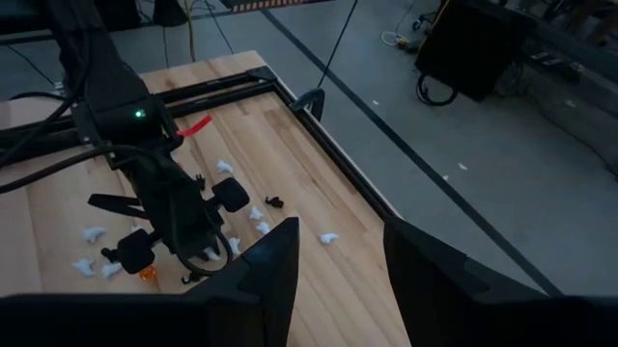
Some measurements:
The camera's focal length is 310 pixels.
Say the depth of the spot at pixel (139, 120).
From the viewpoint of this photo, the spot at pixel (139, 120) is 34.6 centimeters away.

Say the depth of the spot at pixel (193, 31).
From the viewpoint of this photo, the spot at pixel (193, 31) is 251.3 centimeters away.

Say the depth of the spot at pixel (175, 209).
From the viewpoint of this photo, the spot at pixel (175, 209) is 34.0 centimeters away.

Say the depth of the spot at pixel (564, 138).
From the viewpoint of this photo, the spot at pixel (564, 138) is 229.1 centimeters away.

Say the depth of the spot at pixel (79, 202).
From the viewpoint of this photo, the spot at pixel (79, 202) is 53.7 centimeters away.

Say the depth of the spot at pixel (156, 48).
From the viewpoint of this photo, the spot at pixel (156, 48) is 224.0 centimeters away.

